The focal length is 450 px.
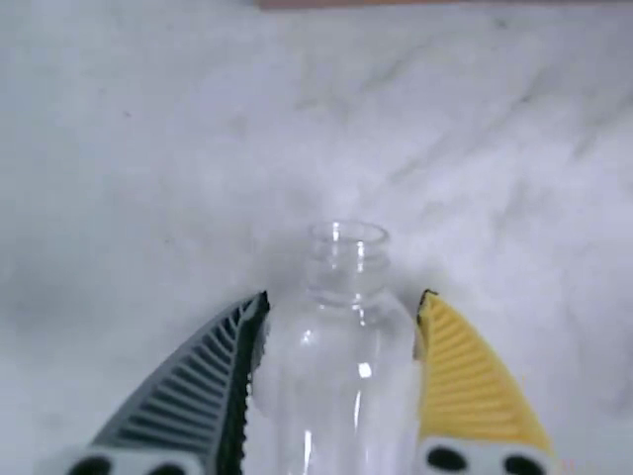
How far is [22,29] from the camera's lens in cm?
10.5

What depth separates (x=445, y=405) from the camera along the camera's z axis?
0.346 feet

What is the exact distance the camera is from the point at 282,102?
0.110m

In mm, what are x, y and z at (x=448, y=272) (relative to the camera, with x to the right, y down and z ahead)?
(36, 9, 124)

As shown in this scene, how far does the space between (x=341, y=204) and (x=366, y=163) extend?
12 mm

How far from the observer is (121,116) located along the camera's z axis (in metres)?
0.111

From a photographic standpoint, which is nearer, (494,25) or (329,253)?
(494,25)

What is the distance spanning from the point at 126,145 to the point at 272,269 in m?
0.049

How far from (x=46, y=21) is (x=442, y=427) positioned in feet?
0.427

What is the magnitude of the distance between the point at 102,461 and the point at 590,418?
13.7cm

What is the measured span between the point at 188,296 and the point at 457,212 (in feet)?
0.252

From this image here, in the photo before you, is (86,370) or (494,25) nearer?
(494,25)

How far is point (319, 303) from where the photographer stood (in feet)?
0.444

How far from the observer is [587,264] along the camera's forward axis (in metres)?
0.124

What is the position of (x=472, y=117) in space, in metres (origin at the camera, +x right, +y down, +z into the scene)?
(0.039, -0.031, 0.112)

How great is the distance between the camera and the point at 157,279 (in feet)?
0.403

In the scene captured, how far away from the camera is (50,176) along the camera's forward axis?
0.376 feet

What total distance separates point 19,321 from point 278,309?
0.073 metres

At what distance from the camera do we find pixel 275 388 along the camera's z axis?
0.130m

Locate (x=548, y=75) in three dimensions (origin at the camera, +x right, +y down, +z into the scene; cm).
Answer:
(5.6, -4.0, 11.0)
